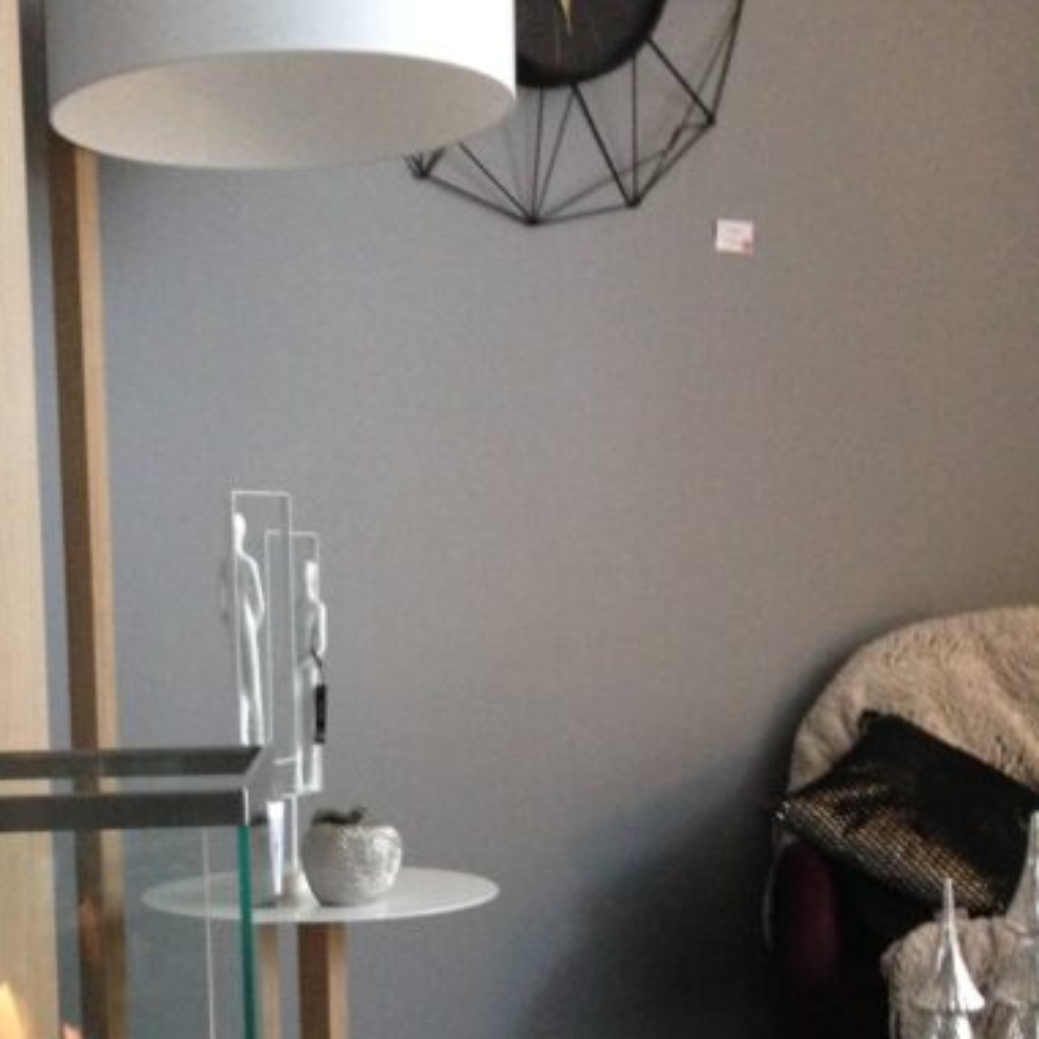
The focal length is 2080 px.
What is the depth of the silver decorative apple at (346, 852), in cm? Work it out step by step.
Edges: (301, 857), (403, 857)
Physical size ≈ 11.8 cm
Size in the image = 403 - 301 = 102 px
Depth = focal length × physical size / size in the image = 2080 × 11.8 / 102 = 240.6 cm
